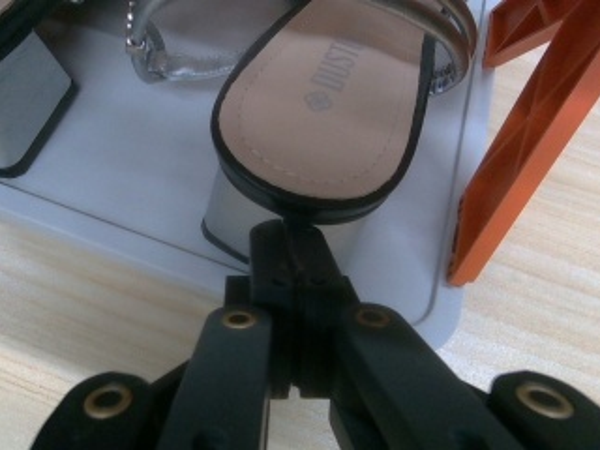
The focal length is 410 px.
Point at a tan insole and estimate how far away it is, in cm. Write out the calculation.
Pixel: (315, 117)
Opposite edges: (252, 60), (408, 138)
Size in the image = sqrt((408 - 252)^2 + (138 - 60)^2) = 174 px
Actual size ≈ 3.8 cm
Distance = focal length * actual size / size in the image = 410 * 3.8 / 174 = 9.0 cm
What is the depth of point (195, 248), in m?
0.143
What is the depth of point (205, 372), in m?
0.059
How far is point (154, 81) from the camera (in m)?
0.151
